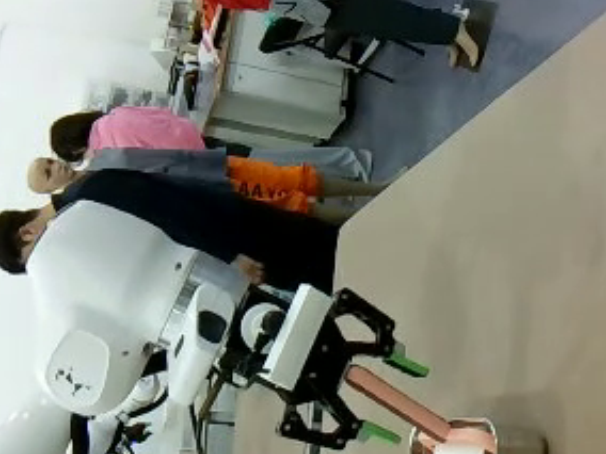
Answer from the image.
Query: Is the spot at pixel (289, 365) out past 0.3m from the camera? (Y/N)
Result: Y
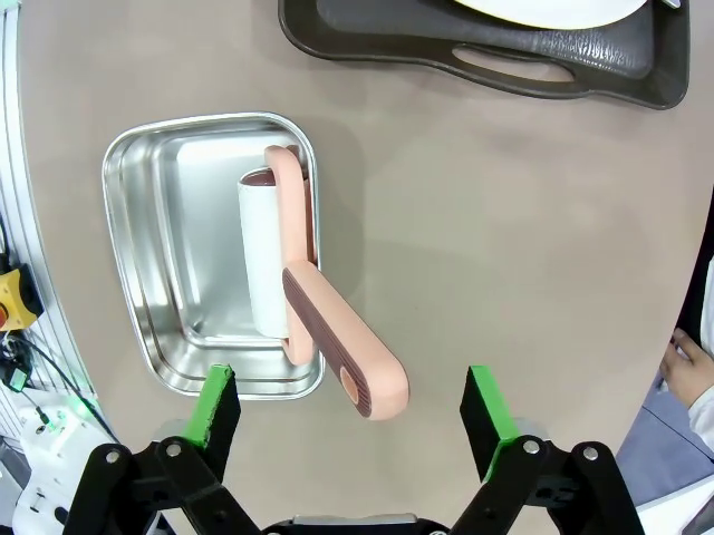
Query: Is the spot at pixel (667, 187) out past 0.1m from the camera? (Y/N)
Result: Y
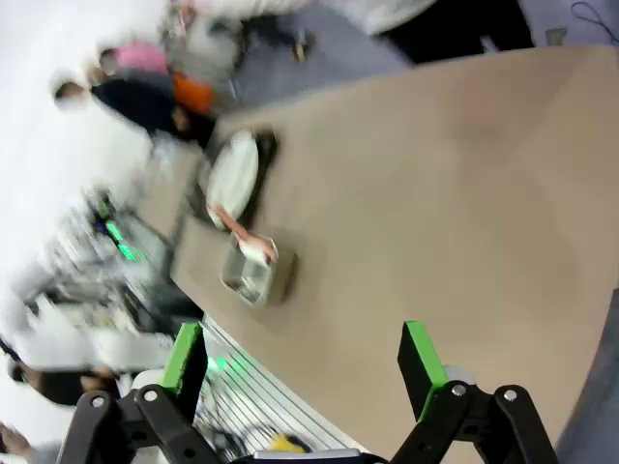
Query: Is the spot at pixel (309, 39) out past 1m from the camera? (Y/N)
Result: Y
